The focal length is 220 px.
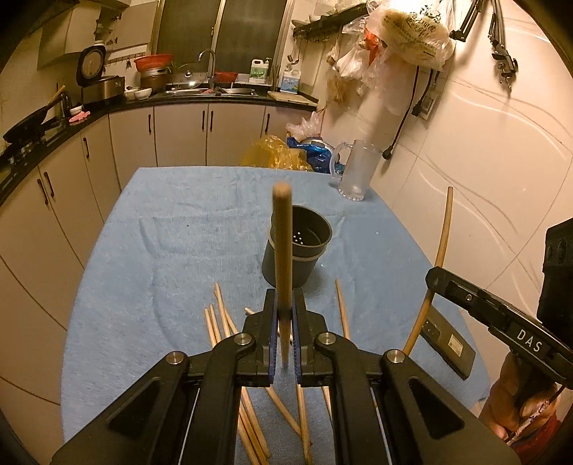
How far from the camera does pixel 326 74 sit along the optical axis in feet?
3.576

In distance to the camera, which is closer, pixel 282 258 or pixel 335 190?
pixel 282 258

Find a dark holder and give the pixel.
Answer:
(297, 247)

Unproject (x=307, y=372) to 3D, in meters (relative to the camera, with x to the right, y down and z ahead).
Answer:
(0.008, 0.045, 0.064)

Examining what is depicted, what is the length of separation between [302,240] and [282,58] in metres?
1.804

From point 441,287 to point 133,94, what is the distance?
5.747ft

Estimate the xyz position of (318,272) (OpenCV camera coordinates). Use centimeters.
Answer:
(5.5, 5.5, 36.2)

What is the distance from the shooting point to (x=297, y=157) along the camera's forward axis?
91.4 cm

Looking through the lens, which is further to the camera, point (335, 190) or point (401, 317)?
point (335, 190)

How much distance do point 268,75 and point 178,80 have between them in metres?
0.765

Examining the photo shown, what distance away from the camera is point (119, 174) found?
1248mm

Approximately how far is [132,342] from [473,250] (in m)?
0.729

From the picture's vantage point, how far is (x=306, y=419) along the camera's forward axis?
0.184 m

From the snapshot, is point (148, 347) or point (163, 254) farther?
point (163, 254)

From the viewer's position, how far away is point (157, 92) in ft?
3.866

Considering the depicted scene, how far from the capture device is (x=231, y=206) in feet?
1.448

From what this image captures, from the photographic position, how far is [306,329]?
0.279ft

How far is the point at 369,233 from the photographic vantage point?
47.3cm
